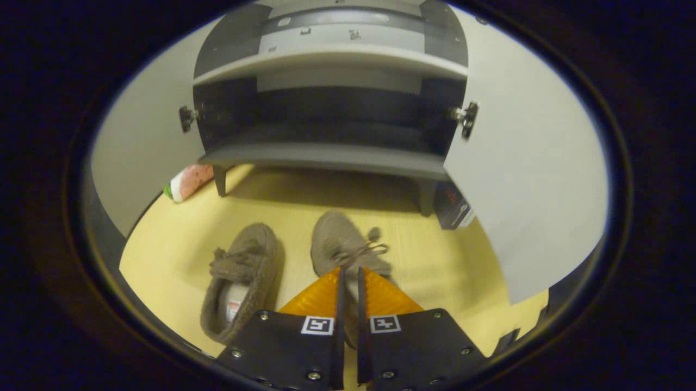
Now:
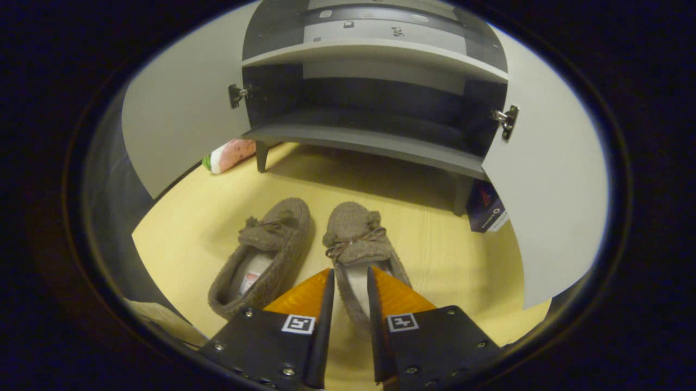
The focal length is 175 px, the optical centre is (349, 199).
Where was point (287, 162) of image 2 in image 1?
[247, 183]
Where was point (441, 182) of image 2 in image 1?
[404, 186]
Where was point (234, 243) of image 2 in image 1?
[207, 275]
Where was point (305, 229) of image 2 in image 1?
[274, 254]
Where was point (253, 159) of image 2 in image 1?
[213, 184]
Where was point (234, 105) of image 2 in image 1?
[185, 129]
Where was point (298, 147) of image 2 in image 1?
[256, 167]
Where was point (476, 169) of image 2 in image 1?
[438, 171]
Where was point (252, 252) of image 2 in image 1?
[227, 283]
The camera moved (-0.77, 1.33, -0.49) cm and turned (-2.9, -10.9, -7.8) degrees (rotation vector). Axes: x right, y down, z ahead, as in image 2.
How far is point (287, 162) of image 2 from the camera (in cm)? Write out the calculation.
Same point in image 1: (247, 183)
Lens distortion: too large to triangulate
Estimated depth ≈ 43.3 cm
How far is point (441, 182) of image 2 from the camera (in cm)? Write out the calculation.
Same point in image 1: (404, 186)
Lens distortion: too large to triangulate
Estimated depth ≈ 37.7 cm
